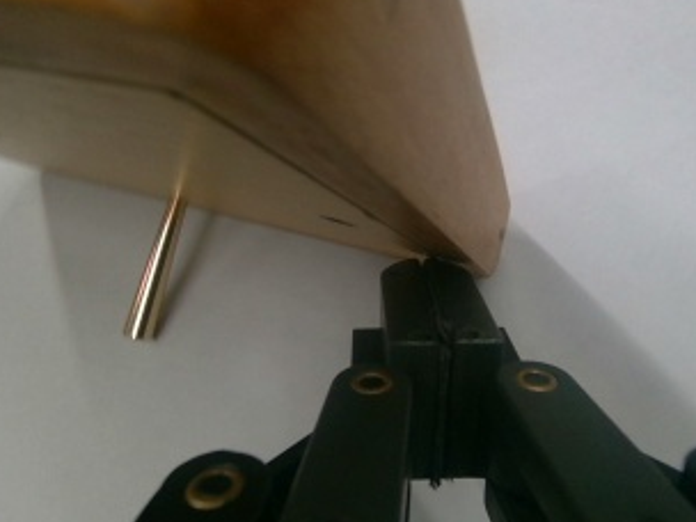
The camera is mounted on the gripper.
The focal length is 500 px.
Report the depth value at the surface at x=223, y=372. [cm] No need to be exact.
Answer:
14
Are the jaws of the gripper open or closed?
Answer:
The jaws of the gripper are closed together.
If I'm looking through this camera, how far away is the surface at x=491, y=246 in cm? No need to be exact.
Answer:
12
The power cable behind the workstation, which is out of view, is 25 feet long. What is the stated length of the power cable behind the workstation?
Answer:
The power cable is stated to be 25 feet long.
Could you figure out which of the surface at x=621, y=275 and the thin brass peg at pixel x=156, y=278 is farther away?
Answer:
thin brass peg at pixel x=156, y=278
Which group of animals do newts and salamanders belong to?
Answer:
Newts and salamanders belong to the amphibians.
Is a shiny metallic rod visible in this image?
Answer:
Yes, one is visible.
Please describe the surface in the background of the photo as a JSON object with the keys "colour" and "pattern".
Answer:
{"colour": "white or pale grey", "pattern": "plain"}
